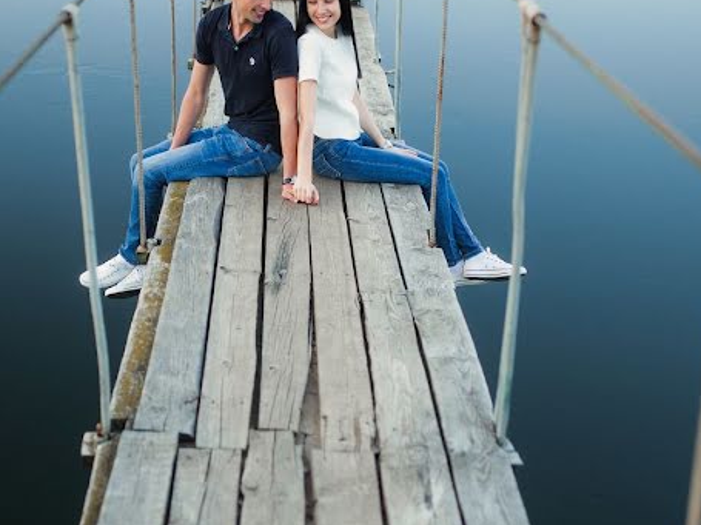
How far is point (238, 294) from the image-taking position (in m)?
2.90

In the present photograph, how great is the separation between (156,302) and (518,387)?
2099mm

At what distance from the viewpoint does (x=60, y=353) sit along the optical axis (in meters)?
4.57

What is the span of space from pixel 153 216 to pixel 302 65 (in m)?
0.68

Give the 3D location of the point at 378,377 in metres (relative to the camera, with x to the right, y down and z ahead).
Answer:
(0.06, 0.24, 2.58)

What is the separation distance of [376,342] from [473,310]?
2.46 metres

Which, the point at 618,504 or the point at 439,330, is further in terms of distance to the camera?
the point at 618,504

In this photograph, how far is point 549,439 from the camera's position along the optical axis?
14.0 ft

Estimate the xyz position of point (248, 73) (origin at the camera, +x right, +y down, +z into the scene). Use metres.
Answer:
(-0.27, -0.51, 3.35)

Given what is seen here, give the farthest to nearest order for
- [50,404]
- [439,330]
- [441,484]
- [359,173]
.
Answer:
1. [50,404]
2. [359,173]
3. [439,330]
4. [441,484]

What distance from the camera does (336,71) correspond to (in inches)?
133

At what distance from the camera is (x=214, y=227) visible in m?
3.21

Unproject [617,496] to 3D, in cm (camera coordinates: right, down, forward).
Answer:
(86, 76, 399)

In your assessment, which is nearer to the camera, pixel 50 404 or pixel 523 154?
pixel 523 154

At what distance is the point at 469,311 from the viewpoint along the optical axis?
202 inches

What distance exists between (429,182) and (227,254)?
76 centimetres

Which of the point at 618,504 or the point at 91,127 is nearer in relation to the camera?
the point at 618,504

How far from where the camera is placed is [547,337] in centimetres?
501

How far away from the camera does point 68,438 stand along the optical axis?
406 centimetres

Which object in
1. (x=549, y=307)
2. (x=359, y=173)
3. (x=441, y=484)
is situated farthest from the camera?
(x=549, y=307)

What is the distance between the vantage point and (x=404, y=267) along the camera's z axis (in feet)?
10.1

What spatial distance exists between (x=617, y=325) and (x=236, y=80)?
2.35 metres

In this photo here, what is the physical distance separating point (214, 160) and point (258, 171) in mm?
127
